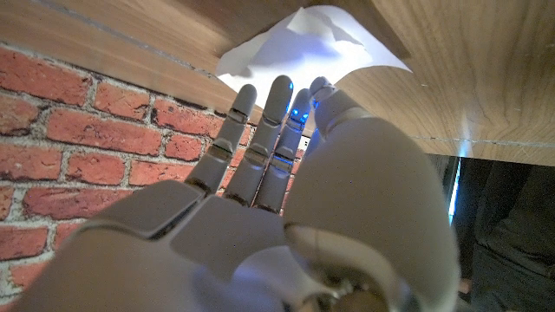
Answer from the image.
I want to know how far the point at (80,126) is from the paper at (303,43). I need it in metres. 0.466 meters
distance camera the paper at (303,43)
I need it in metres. 0.142 meters
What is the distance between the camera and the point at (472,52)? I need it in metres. 0.124 meters
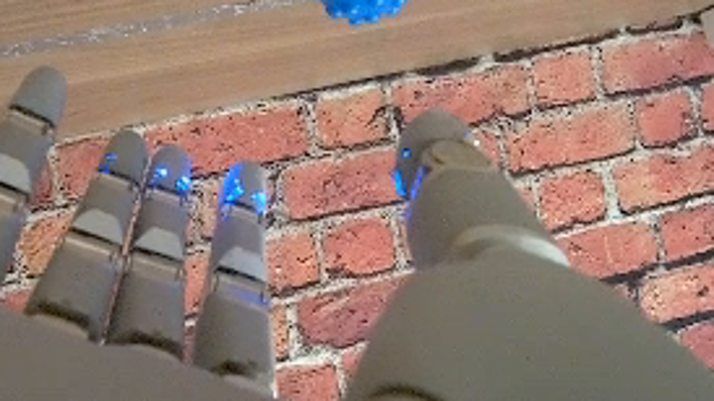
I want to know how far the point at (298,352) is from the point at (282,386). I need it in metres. 0.038 meters
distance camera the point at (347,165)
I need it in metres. 0.690 meters
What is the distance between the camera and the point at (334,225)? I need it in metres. 0.676 meters
